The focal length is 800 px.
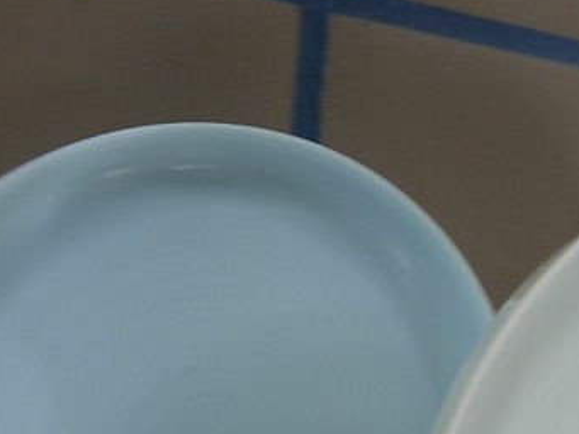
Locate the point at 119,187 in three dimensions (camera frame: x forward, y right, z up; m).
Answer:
(0.213, -0.044, 0.008)

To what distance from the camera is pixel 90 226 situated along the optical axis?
213mm

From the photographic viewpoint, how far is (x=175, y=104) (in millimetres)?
234

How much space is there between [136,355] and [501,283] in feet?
0.407

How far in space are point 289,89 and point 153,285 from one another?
0.073 metres

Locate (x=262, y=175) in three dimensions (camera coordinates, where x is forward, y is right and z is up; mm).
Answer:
(222, -7, 11)

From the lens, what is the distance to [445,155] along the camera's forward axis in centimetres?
26.2

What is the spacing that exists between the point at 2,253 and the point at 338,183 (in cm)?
9.0

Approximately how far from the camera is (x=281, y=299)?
23.0cm

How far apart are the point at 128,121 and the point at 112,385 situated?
0.073 meters

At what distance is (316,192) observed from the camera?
227mm

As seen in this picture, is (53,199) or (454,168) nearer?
(53,199)

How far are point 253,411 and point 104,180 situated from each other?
3.01 inches

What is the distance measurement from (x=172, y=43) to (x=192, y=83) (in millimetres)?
13

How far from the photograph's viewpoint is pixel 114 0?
0.755 ft

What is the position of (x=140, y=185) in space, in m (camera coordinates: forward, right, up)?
(0.215, -0.039, 0.008)

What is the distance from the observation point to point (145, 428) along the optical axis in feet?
0.716

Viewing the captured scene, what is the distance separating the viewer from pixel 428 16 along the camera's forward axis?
0.261m

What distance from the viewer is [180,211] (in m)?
0.220
